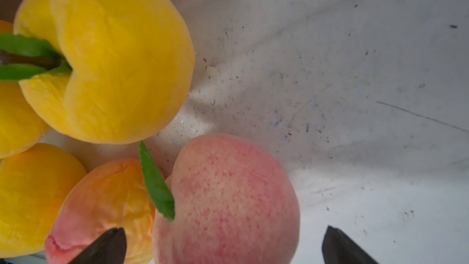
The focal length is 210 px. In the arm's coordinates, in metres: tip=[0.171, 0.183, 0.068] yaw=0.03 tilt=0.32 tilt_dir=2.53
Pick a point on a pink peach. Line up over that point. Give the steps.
Pink peach: pixel (234, 192)
Where the gripper would land: (226, 240)
Gap right in the image ≈ 0.005 m
Gap up in the image ≈ 0.027 m
Image right, in the arm's axes = (cos(yaw), sin(yaw)) = (cos(0.03), sin(0.03)) = (1.000, 0.030)
Image up, in the arm's axes = (-sin(yaw), cos(yaw)) = (-0.030, 1.000)
Move = gap right × image right + gap up × image up = 0.005 × (1.000, 0.030) + 0.027 × (-0.030, 1.000) = (0.004, 0.027) m
Target = tip + move = (0.171, 0.183) + (0.004, 0.027) = (0.175, 0.210) m
Distance to move = √(0.004² + 0.027²) = 0.027 m
Lined up before moving (within 0.02 m)? 0.027 ≥ 0.02, so no
